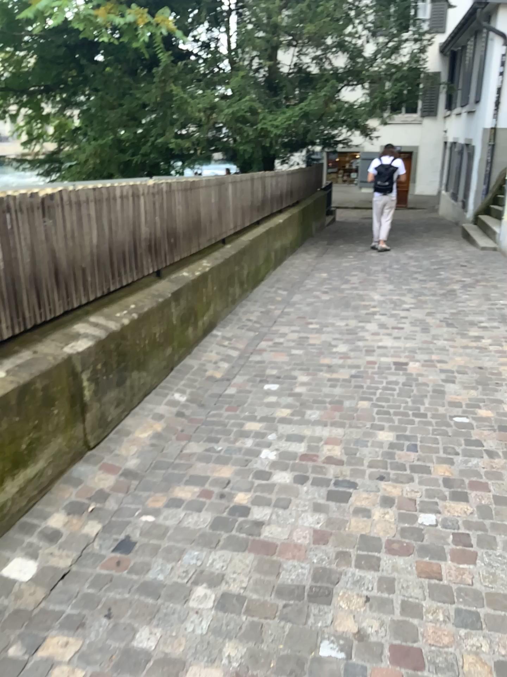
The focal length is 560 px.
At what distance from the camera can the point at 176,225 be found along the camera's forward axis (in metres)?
4.39

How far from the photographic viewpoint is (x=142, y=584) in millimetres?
1968

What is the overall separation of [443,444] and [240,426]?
1091 mm

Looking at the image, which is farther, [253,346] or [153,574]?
[253,346]

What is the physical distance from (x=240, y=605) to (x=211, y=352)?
2732 millimetres

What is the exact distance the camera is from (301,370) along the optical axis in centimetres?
403

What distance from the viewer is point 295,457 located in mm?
2816

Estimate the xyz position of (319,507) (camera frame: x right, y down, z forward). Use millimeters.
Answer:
(285, 749, 2389)

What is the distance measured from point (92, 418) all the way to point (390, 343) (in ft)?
8.63

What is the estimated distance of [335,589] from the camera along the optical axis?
1918 millimetres

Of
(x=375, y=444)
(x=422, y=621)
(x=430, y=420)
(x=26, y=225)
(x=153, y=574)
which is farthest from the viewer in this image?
(x=430, y=420)

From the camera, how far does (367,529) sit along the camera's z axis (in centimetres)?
223

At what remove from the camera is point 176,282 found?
414 centimetres

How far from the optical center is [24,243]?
240 cm

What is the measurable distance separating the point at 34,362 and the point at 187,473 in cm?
88

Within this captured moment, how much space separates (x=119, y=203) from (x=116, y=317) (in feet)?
2.24

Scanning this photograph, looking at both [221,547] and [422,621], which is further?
[221,547]

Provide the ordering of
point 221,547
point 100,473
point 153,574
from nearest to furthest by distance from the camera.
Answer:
point 153,574 < point 221,547 < point 100,473

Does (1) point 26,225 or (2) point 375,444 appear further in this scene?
(2) point 375,444

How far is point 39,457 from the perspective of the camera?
2.38 meters

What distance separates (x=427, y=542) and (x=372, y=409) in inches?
49.2

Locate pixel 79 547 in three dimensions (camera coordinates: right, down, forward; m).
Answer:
(-0.66, 0.83, 2.16)

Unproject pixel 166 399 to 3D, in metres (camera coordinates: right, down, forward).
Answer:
(-0.54, 0.43, 3.56)
